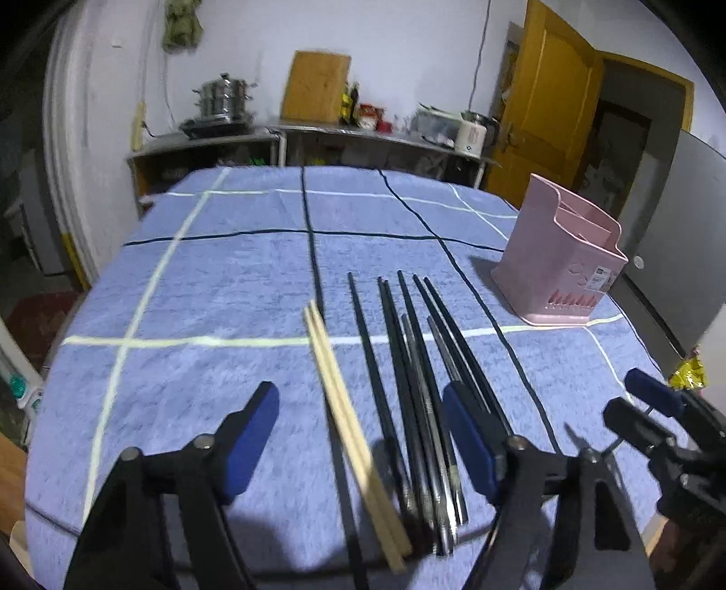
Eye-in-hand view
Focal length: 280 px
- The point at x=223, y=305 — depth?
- 21.0 centimeters
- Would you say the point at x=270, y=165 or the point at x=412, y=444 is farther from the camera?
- The point at x=270, y=165
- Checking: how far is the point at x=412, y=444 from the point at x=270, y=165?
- 121.7 centimeters
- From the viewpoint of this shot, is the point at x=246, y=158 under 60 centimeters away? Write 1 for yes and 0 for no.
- 0
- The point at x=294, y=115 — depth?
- 120.8 centimeters
